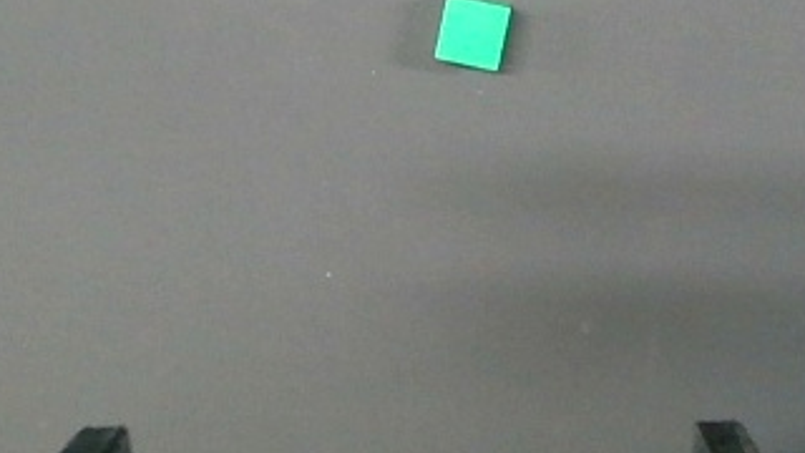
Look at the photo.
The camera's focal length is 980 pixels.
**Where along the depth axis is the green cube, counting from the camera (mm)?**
about 545 millimeters

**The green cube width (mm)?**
about 35 millimeters

